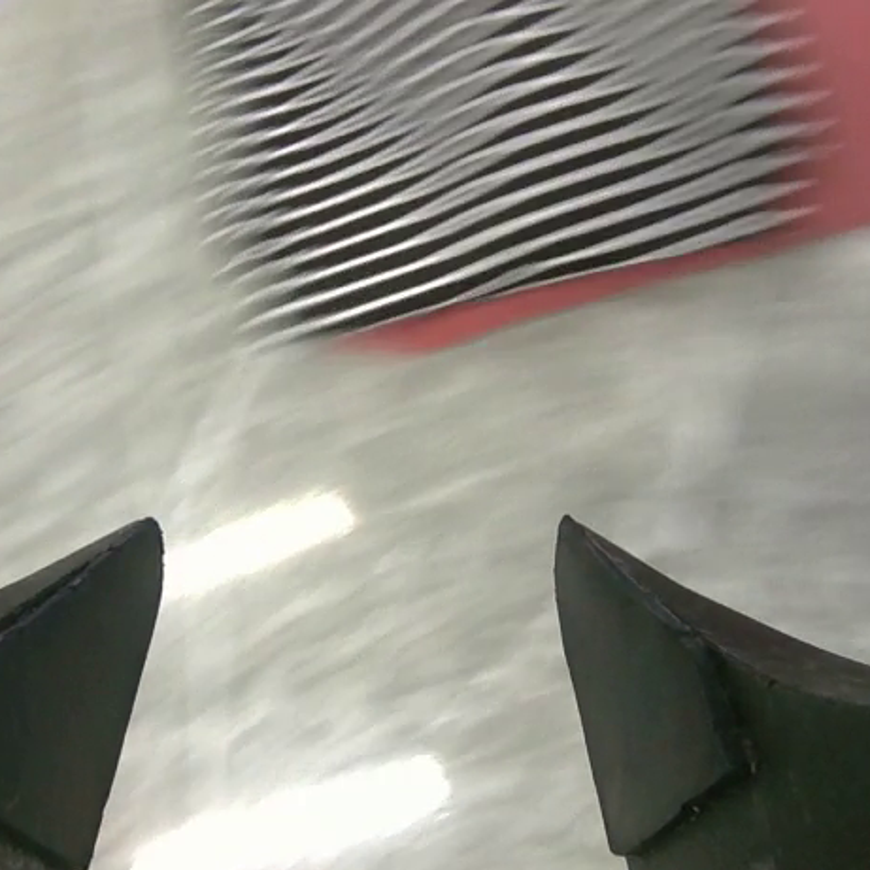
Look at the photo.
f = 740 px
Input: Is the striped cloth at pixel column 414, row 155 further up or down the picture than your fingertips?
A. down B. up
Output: B.
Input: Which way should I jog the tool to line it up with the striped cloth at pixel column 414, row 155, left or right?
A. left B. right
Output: B.
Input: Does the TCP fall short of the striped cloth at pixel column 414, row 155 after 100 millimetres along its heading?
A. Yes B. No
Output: A.
